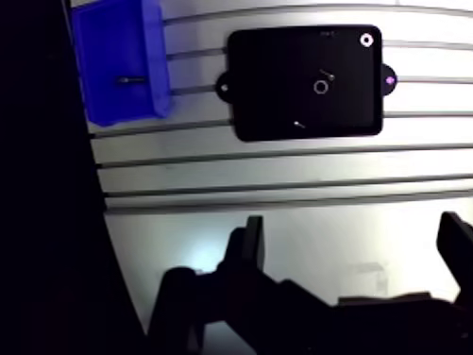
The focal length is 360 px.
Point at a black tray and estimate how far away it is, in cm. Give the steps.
Pixel: (267, 67)
Edges: (215, 87), (394, 77)
Apparent span = sqrt((394 - 215)^2 + (87 - 77)^2) = 179 px
Actual span ≈ 24.1 cm
Depth = focal length * actual span / apparent span = 360 * 24.1 / 179 = 48.5 cm
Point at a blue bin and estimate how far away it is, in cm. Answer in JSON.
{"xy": [112, 48], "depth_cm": 44.8}
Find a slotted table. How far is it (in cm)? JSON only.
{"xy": [363, 170], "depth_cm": 52.1}
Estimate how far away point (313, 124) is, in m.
0.49
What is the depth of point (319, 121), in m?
0.49
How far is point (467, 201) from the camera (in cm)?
52.8
